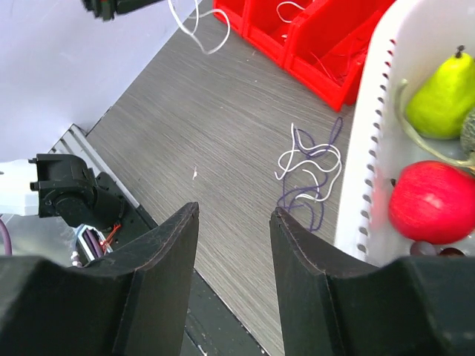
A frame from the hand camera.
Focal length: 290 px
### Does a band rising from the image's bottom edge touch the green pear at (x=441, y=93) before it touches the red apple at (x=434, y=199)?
No.

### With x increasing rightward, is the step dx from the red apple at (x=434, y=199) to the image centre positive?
No.

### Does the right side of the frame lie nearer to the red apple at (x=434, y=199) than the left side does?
Yes.

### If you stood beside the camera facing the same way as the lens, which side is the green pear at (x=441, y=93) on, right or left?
Right.

